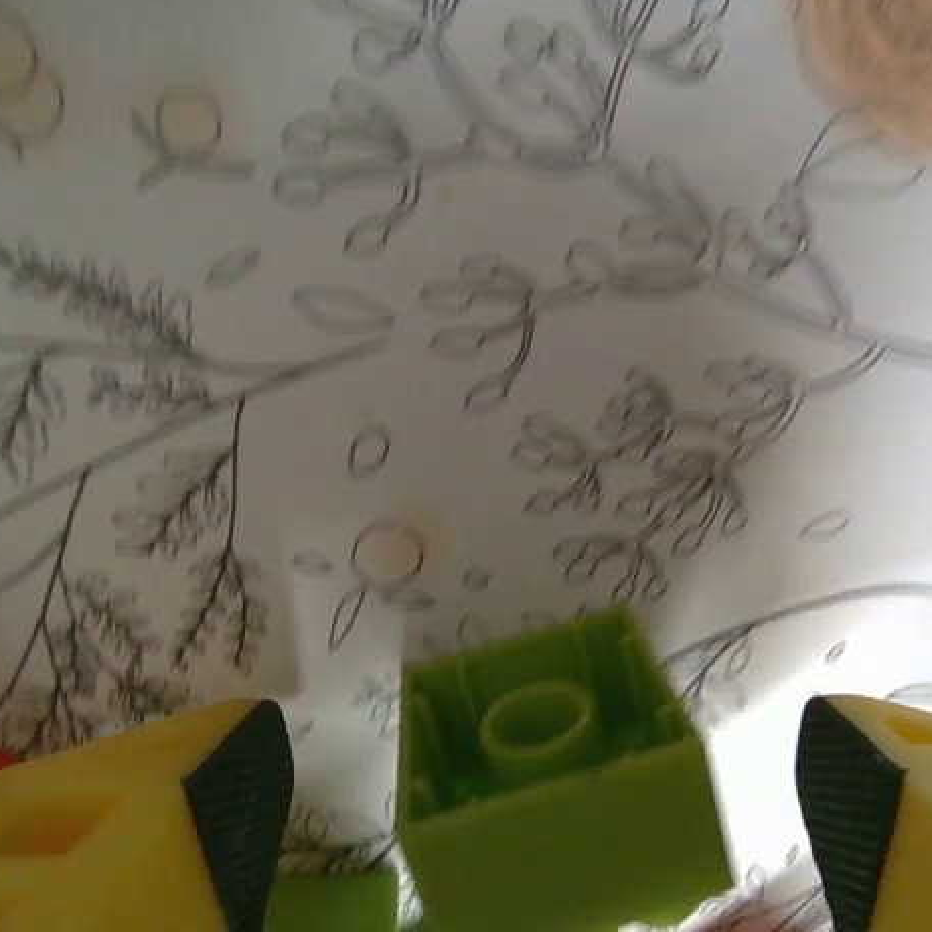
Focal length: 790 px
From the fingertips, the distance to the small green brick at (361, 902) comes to 4 centimetres.
